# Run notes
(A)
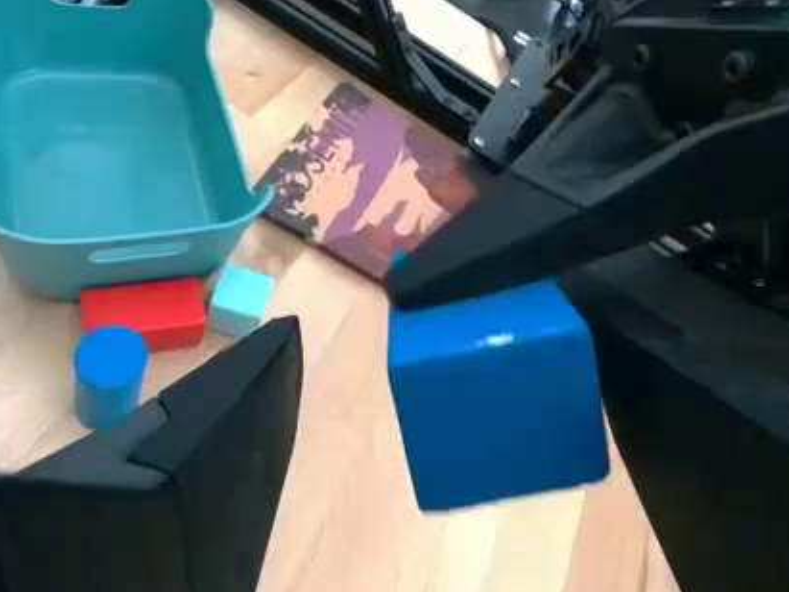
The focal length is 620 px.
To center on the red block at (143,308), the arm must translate left.
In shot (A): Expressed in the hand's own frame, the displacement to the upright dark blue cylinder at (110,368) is 13.7 centimeters to the left, 9.6 centimeters down and 14.9 centimeters forward.
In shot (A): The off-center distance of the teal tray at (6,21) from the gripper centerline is 24.1 centimeters to the left.
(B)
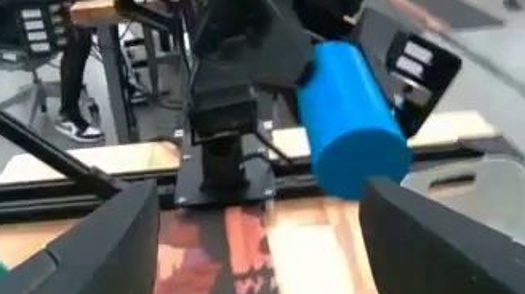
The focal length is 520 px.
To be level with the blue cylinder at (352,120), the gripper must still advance 5.5 centimeters.
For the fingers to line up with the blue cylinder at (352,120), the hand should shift 3.1 centimeters to the right.
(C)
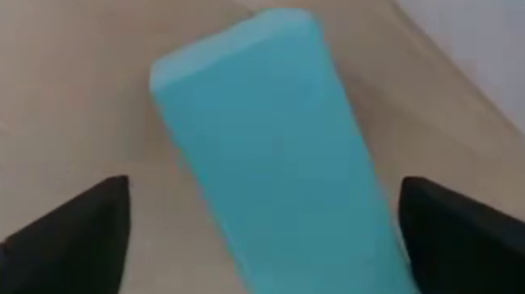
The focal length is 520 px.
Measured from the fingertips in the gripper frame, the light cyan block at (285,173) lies 0.1 centimeters to the right, 1.2 centimeters up and 1.2 centimeters back.
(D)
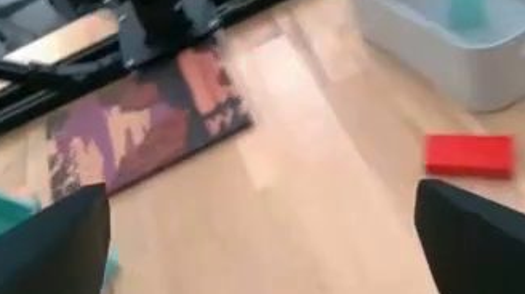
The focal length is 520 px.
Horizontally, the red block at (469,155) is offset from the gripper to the right.
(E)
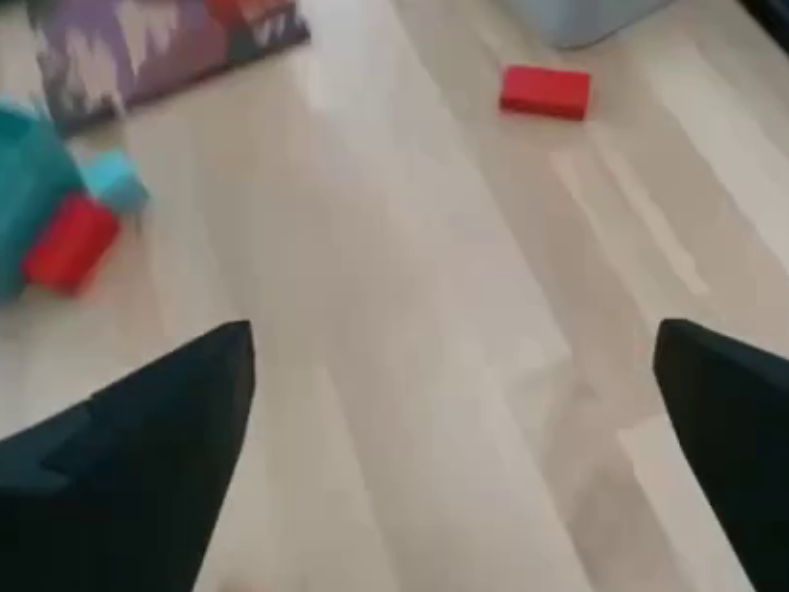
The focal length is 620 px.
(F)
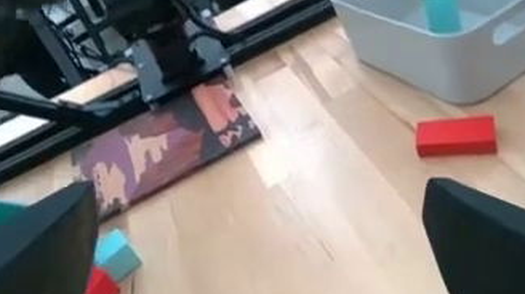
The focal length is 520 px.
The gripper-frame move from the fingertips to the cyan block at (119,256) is 10.0 centimeters to the left, 22.6 centimeters down and 28.8 centimeters forward.
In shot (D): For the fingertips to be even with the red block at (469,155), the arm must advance 25.0 centimeters.
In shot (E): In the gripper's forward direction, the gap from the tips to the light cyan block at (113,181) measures 31.6 centimeters.
